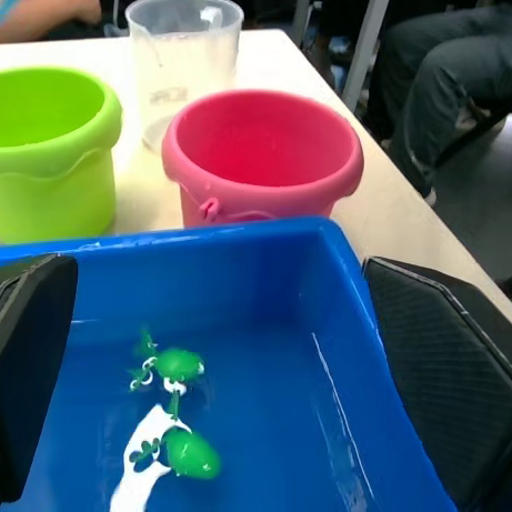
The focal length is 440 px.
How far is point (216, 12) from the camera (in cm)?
35.3
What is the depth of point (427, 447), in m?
0.07
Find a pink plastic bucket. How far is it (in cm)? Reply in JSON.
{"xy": [263, 156], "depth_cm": 29.6}
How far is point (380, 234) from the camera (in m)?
0.30
